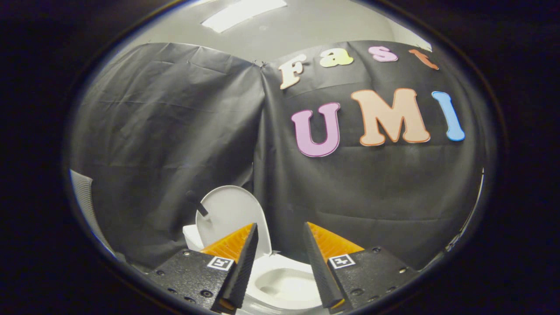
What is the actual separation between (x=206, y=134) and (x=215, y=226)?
1.910 feet

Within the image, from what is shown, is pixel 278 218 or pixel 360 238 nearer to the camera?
pixel 360 238

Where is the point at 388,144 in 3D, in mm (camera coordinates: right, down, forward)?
(457, -83, 489)

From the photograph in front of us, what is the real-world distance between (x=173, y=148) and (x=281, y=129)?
2.226 ft

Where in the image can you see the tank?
[191, 239]

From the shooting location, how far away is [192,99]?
67.2 centimetres

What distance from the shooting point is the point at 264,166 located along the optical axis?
0.883 m

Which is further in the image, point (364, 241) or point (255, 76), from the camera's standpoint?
point (255, 76)

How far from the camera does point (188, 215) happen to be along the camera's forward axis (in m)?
0.574

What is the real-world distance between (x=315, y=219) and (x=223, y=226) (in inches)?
17.14

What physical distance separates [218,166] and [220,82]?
730 mm

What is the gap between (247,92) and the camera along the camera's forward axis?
97.0 centimetres

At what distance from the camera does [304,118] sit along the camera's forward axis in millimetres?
786

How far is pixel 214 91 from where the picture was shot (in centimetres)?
79.1

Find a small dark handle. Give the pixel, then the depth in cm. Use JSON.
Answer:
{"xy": [197, 204], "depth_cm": 41.3}

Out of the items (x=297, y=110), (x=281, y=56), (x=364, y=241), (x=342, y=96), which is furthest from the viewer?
(x=281, y=56)

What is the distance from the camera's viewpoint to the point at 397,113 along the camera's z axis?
46.0 centimetres

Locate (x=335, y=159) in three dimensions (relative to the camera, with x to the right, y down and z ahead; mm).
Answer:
(245, -9, 643)

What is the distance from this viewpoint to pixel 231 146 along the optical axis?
0.822m
